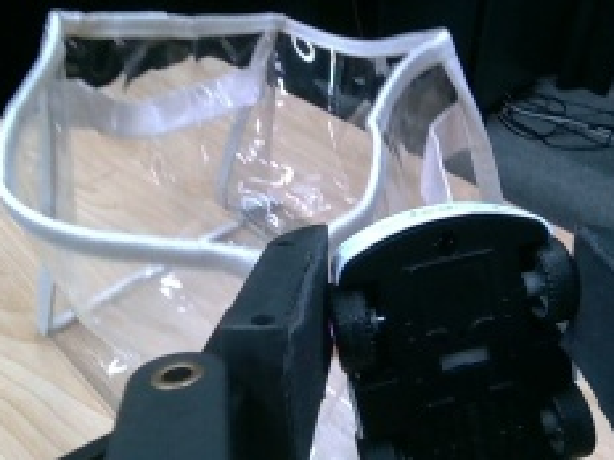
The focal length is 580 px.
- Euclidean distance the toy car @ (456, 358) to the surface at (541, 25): 2090mm
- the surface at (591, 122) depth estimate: 1911mm
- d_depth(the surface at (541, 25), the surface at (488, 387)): 1792mm
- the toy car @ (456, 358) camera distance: 93mm
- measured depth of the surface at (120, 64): 326mm
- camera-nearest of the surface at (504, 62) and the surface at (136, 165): the surface at (136, 165)
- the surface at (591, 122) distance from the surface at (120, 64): 1956mm
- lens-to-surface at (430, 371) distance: 93mm
